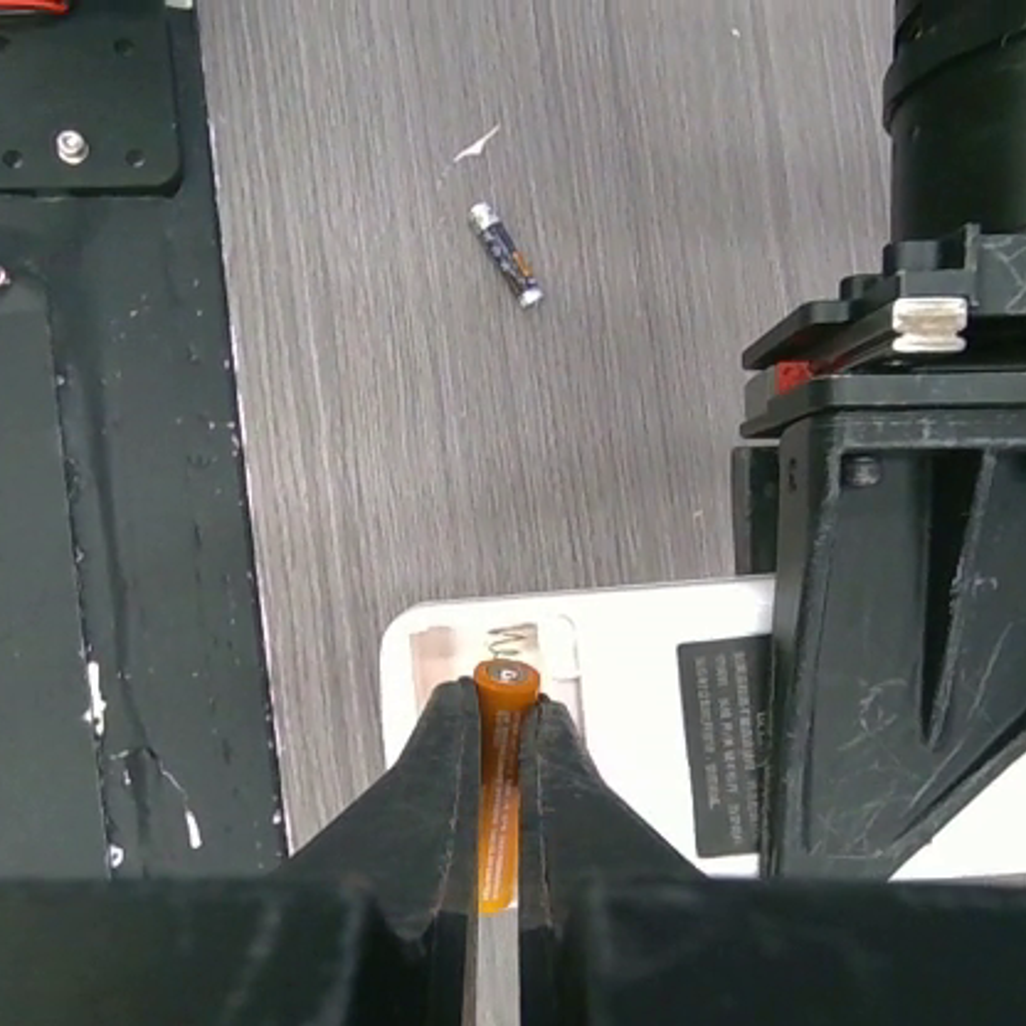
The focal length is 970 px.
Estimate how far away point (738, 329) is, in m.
0.397
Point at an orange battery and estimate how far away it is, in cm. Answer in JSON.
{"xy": [509, 684], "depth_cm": 13.6}
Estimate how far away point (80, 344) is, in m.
0.337
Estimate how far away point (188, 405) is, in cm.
34.7
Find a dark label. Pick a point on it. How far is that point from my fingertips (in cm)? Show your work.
Where the fingertips would meet: at (503, 708), depth: about 14.9 cm
Dark label: at (723, 677), depth: about 16.2 cm
Ahead = object depth - fingertip depth = 16.2 - 14.9 = 1.3 cm
Right of the fingertips: about 3.7 cm
Down from the fingertips: about -0.4 cm
Distance = sqrt(ahead^2 + right^2 + down^2) = sqrt(1.3^2 + 3.7^2 + (-0.4)^2) = 3.9 cm
